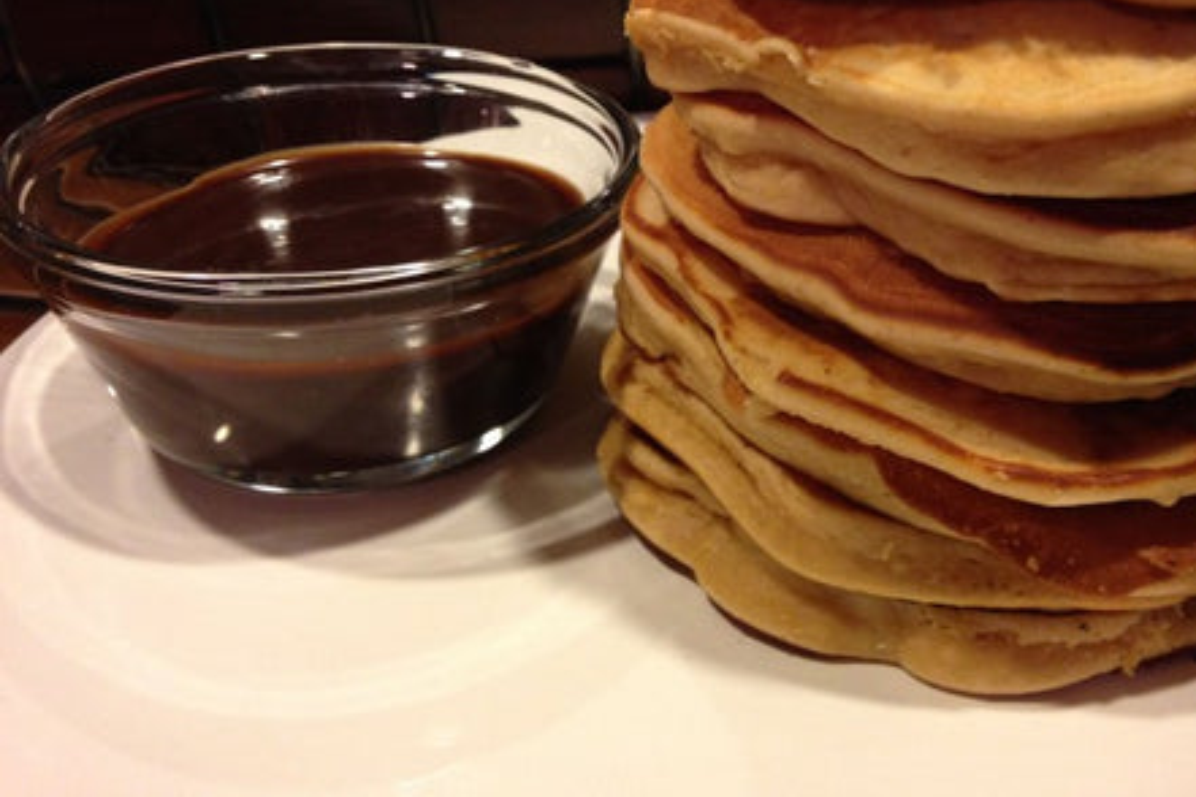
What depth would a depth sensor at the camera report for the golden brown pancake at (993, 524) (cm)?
26.4 cm.
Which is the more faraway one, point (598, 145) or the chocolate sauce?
Point (598, 145).
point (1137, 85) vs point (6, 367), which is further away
Point (6, 367).
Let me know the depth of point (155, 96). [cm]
36.5 cm.
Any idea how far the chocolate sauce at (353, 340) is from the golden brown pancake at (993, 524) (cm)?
10.0 cm.
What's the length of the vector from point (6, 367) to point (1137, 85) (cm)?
20.7 cm.
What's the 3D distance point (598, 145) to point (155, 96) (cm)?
8.3 cm.
